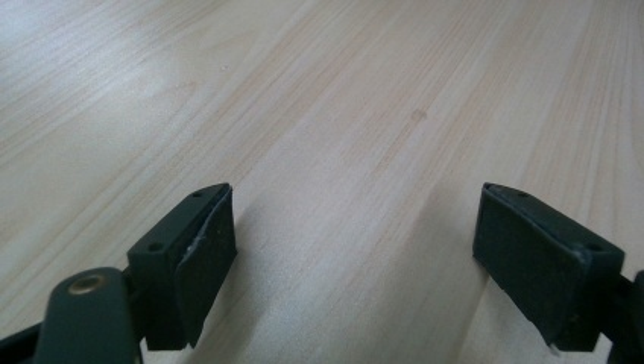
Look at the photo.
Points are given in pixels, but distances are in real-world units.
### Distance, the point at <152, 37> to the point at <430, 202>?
14.6 cm.

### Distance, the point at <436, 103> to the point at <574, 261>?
8.8 cm.

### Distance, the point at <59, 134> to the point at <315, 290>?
11.6 cm.

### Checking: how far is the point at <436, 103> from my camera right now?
13.5 cm.

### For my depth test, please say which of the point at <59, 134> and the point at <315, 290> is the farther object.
The point at <59, 134>.

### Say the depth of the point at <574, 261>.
6.0 cm.

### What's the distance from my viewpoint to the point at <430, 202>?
11.3 cm.

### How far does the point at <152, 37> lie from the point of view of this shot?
15.5 cm.

